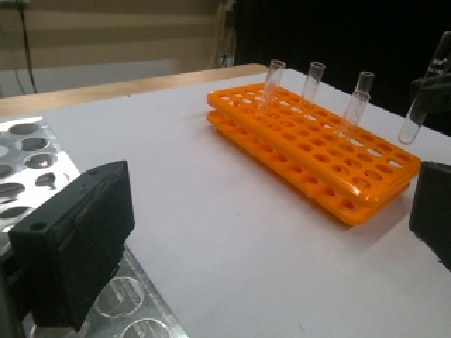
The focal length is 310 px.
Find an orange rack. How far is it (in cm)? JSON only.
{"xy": [353, 172], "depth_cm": 28.9}
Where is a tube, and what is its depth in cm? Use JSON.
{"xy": [450, 51], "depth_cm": 25.1}
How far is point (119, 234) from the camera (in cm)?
8.5
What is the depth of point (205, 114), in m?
0.449
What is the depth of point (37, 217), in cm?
6.6
